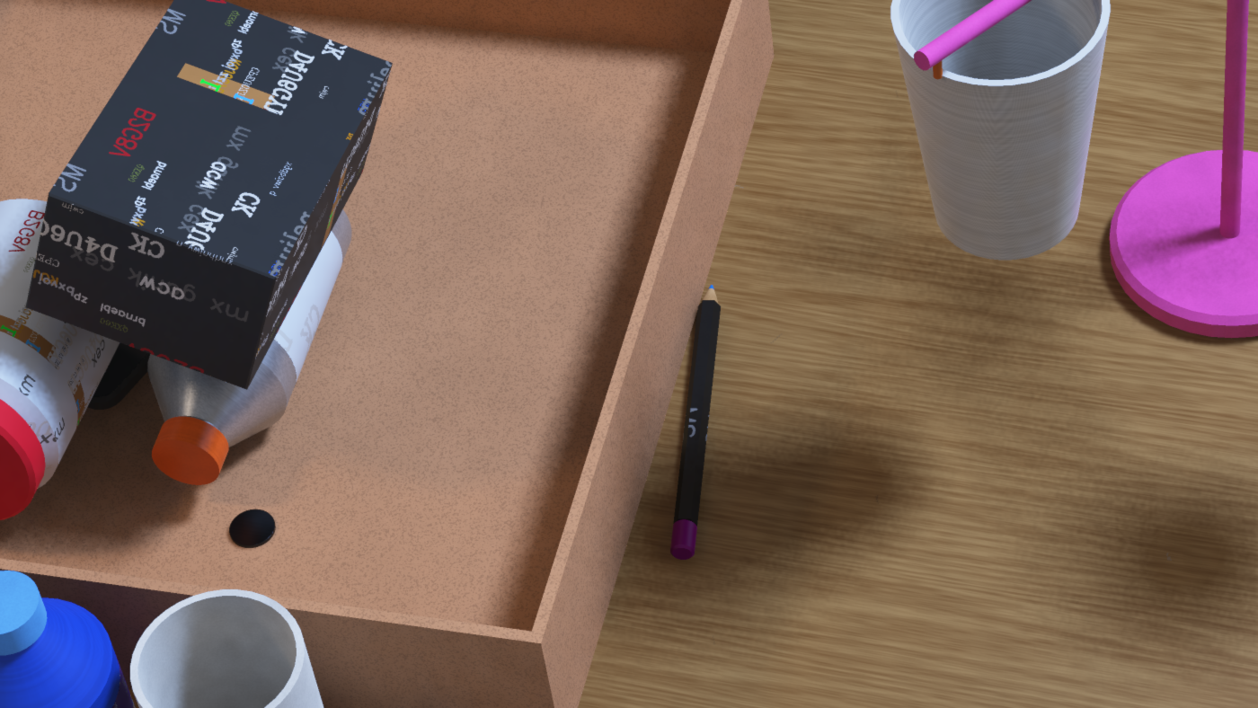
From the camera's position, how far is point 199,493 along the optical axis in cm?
152.1

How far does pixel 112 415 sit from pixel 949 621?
386 millimetres

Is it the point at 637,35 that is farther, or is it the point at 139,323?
the point at 637,35

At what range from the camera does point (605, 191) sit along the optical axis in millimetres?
1612

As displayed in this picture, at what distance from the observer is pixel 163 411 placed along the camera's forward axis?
1.503 meters

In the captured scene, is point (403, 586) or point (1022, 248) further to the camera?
point (403, 586)

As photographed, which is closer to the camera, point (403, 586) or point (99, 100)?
point (403, 586)

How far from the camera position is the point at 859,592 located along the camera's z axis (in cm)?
145.3

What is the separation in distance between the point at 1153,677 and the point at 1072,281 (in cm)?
21.4

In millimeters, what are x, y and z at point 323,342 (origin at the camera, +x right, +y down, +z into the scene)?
(-136, -5, 1570)

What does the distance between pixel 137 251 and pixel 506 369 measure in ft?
0.667

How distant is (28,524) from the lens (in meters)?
1.520

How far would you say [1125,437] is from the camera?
1492mm

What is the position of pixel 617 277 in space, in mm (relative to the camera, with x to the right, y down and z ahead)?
(-5, -34, 1577)

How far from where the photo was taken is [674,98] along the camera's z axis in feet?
5.403

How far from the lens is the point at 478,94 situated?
5.453 feet
